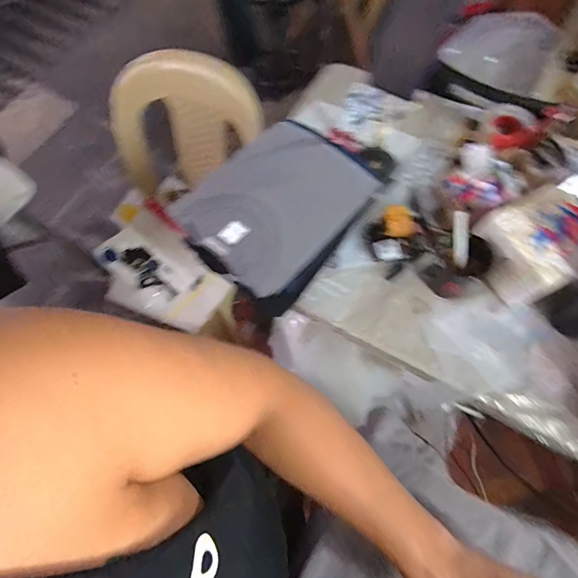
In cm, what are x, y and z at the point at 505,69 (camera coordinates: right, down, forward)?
(68.5, -69.5, 112.5)

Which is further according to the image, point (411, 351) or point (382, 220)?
point (382, 220)

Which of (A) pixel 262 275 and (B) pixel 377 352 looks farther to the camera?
(B) pixel 377 352

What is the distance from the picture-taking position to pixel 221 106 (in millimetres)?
957

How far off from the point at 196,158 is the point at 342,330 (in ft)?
2.50

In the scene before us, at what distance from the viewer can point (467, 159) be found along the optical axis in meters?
0.69

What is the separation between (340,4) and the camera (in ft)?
6.04

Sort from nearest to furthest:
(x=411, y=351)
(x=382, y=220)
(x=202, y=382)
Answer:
(x=202, y=382) < (x=411, y=351) < (x=382, y=220)

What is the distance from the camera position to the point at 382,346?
0.65 metres

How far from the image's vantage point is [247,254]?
0.55 meters

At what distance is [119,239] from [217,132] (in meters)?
0.46

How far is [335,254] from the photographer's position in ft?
2.26

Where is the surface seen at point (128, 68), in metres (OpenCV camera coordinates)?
(-0.415, -0.570, 0.919)

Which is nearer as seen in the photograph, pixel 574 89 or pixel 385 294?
pixel 385 294

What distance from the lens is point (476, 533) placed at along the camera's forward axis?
0.42 metres

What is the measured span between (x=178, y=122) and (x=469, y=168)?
0.79m

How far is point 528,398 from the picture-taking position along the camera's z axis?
59.5 cm

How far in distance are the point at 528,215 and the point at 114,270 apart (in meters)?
1.08

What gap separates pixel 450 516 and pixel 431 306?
33.0cm

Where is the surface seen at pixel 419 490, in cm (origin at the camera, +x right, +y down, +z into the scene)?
(16.5, 25.6, 45.0)

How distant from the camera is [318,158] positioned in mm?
613

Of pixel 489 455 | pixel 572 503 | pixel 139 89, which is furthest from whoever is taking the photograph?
pixel 489 455

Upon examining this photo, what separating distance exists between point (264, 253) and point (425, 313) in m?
0.31
